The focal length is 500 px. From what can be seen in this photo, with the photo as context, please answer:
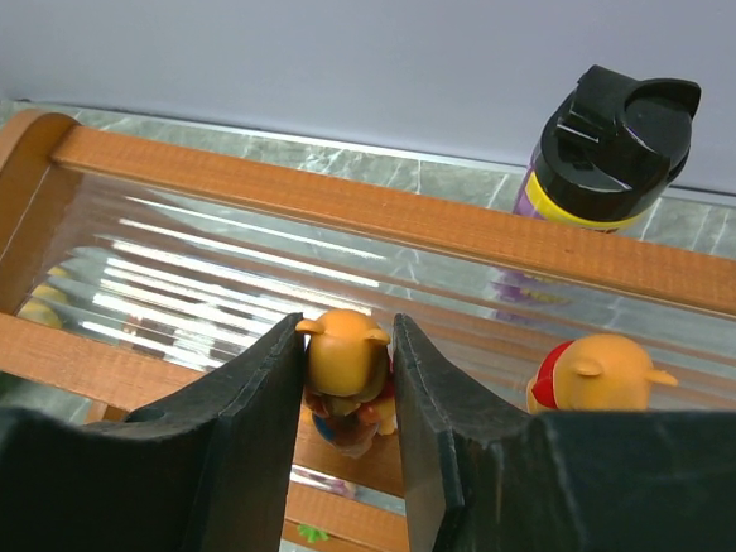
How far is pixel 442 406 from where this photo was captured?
0.080 metres

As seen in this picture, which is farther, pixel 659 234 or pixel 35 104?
pixel 35 104

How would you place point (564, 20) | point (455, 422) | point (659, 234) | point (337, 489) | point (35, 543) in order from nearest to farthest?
point (35, 543)
point (455, 422)
point (337, 489)
point (564, 20)
point (659, 234)

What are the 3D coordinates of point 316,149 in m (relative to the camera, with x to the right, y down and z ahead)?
(-0.057, -0.139, 0.544)

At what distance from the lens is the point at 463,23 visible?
1.206 feet

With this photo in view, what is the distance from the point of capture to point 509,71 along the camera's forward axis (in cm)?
40.6

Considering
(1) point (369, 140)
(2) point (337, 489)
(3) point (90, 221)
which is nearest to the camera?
(3) point (90, 221)

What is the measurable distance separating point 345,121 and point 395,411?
0.430m

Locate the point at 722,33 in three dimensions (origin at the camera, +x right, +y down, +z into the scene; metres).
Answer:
(0.241, -0.164, 0.330)

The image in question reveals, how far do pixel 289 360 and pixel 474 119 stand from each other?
1.354ft

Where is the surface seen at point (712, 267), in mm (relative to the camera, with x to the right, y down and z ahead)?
(119, -3, 170)

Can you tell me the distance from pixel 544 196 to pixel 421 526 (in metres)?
0.210

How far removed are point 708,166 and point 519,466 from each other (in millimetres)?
533

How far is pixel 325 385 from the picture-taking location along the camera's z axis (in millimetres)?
134

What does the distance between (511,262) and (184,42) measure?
0.413 meters

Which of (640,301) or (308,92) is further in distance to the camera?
(308,92)

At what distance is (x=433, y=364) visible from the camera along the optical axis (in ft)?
0.335

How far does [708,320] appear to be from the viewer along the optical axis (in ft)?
0.563

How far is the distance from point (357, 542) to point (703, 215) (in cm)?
44.2

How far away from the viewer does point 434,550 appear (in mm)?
74

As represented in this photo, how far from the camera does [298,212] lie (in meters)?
0.191

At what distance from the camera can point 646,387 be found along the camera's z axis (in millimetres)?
121
